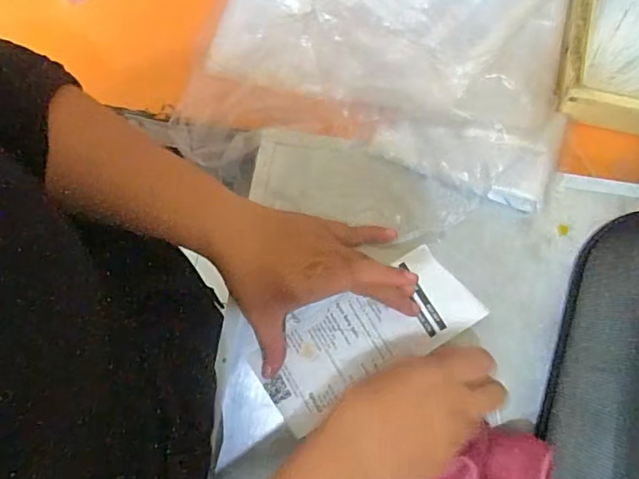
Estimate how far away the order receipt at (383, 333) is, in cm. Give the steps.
Opposite edges: (270, 398), (455, 276)
True size: about 18.3 cm
Size in pixels = sqrt((455 - 270)^2 + (398 - 276)^2) = 222 px
Focal length: about 500 px
Distance from the camera = focal length * true size / size in pixels = 500 * 18.3 / 222 = 41.2 cm
